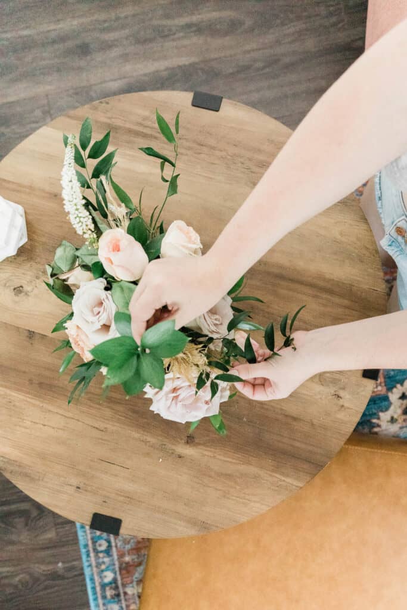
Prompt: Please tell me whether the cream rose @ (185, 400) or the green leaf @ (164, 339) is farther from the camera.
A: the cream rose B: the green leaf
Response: A: the cream rose

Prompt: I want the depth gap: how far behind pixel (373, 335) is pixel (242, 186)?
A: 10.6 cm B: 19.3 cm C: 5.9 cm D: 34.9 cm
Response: B: 19.3 cm

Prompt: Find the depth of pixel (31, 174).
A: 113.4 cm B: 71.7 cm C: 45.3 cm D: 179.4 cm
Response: A: 113.4 cm

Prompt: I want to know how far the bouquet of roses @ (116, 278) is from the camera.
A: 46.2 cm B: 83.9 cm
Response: B: 83.9 cm

